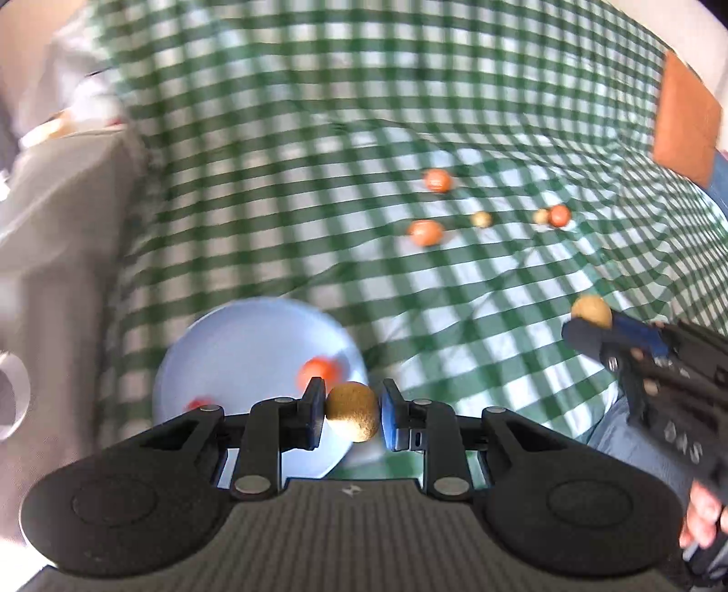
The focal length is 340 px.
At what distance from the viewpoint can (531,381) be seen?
0.33 m

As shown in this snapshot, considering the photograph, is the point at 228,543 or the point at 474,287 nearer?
the point at 228,543

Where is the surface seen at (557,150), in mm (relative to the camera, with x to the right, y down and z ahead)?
(444, -335, 586)

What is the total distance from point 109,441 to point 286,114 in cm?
53.4

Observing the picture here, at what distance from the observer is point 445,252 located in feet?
1.42

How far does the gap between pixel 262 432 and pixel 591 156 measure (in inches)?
34.80

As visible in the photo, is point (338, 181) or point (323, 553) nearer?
point (323, 553)

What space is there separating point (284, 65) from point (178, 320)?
431 mm

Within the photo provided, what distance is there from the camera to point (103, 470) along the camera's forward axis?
5.2 centimetres

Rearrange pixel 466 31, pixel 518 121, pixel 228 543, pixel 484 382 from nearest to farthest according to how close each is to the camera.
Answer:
1. pixel 228 543
2. pixel 484 382
3. pixel 466 31
4. pixel 518 121

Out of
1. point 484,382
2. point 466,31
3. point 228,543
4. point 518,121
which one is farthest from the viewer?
point 518,121

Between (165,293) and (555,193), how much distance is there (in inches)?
24.80

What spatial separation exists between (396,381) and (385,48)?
21.67 inches

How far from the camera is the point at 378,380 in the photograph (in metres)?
0.33

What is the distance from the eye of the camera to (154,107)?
43.1cm

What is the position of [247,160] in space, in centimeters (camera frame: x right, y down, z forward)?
(-17.4, -23.3, 50.1)

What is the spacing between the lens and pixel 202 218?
437 millimetres

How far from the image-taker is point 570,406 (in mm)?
314

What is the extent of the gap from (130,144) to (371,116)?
0.39 metres

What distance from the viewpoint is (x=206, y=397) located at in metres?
0.30

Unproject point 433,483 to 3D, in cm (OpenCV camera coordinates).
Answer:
(1.6, 3.7, 6.1)

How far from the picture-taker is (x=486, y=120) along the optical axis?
582 mm

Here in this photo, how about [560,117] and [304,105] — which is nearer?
[304,105]
